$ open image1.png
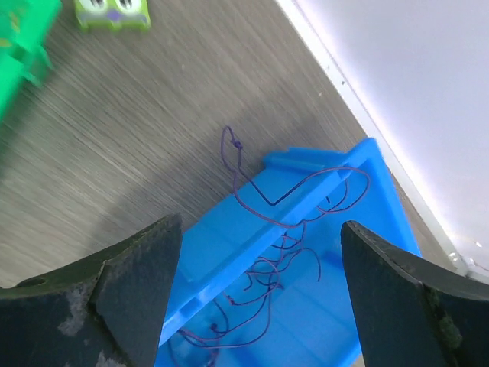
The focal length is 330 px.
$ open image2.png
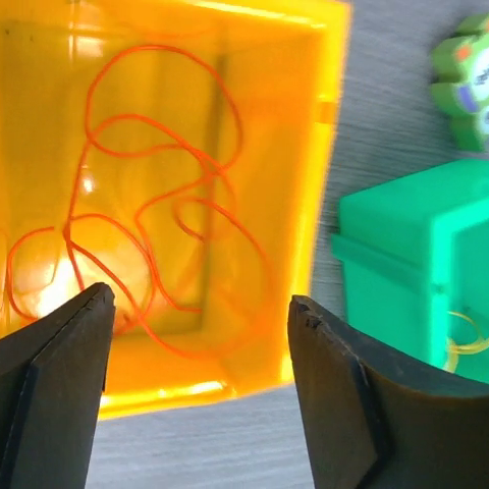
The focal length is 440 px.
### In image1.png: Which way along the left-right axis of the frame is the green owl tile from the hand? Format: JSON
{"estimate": "left"}

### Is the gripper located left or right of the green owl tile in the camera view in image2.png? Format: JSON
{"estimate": "left"}

